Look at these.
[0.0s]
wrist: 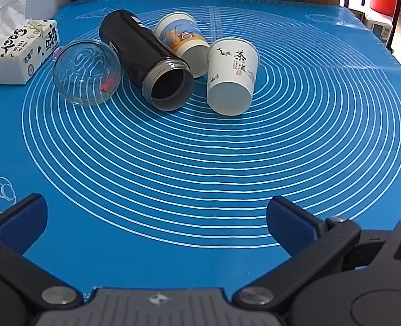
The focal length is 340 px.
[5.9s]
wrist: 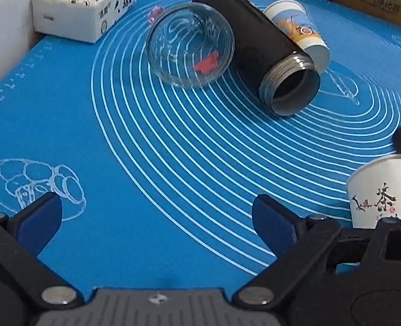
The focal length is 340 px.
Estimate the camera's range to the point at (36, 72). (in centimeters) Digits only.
29.6

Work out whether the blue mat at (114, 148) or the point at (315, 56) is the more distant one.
point at (315, 56)

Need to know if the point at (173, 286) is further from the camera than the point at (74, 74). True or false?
False

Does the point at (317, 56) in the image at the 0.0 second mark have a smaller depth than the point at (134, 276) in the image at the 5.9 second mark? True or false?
False

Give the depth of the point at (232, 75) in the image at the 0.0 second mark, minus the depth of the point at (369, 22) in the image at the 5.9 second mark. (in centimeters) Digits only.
-22.1

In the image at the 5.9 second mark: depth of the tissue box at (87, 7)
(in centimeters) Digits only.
30.9

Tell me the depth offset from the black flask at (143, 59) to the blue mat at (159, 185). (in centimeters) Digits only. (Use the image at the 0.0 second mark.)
-5.4

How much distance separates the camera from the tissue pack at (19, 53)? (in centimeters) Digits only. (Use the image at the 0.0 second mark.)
38.3

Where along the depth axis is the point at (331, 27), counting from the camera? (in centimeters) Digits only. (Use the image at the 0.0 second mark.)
58.6

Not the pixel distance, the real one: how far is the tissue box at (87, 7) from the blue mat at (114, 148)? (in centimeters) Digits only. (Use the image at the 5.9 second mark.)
17.0

